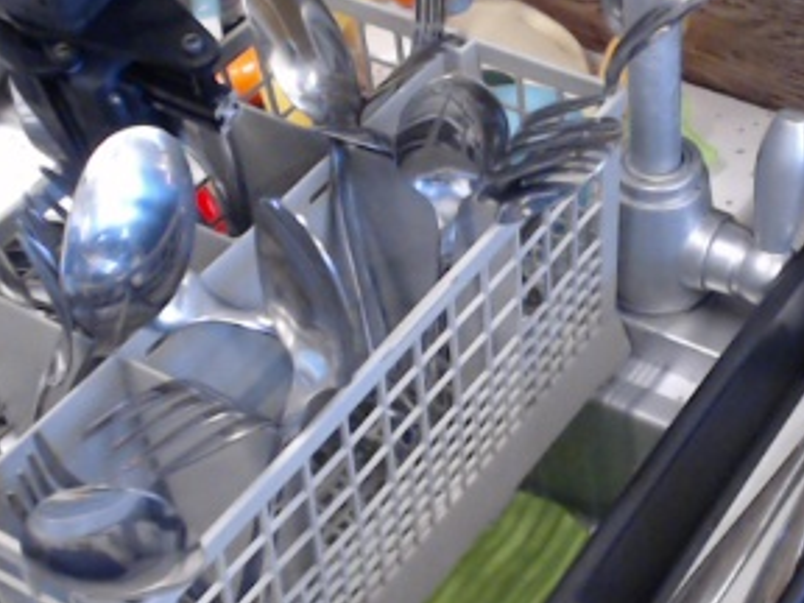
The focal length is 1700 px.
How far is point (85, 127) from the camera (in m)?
0.509
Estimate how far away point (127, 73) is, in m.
0.470
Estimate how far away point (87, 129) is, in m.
0.511
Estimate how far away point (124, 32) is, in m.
0.456
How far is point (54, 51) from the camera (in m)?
0.483
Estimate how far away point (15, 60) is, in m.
0.476
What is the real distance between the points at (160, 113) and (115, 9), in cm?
5.1
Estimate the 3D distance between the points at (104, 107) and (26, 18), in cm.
3.1
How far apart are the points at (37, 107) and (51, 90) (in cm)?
0.9
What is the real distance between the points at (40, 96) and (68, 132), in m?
0.018
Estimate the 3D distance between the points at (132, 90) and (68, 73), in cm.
3.1
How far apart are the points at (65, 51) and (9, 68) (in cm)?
1.8
